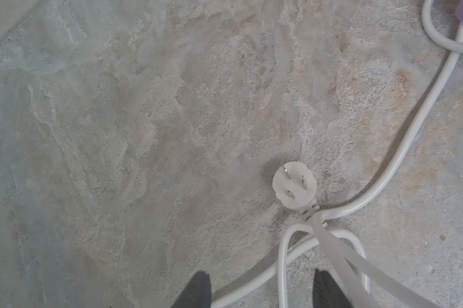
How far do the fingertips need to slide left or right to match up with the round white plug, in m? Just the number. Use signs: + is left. -0.026
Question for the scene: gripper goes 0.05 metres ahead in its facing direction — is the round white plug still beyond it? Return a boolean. true
